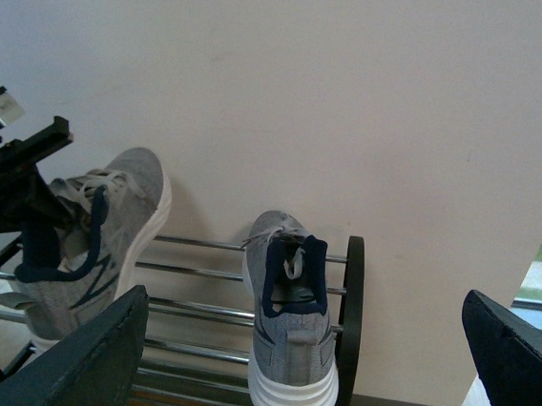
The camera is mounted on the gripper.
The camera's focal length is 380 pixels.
Point (273, 300) lies at roughly 0.344m from the camera.
The distance between the lens and point (422, 84) is 0.427m.
The distance from point (273, 300) to point (493, 149) is 0.322m.
The estimated distance from point (530, 194) to point (427, 81) is 0.201m.
Given point (493, 149) and point (270, 336), the farther one from the lens is point (493, 149).
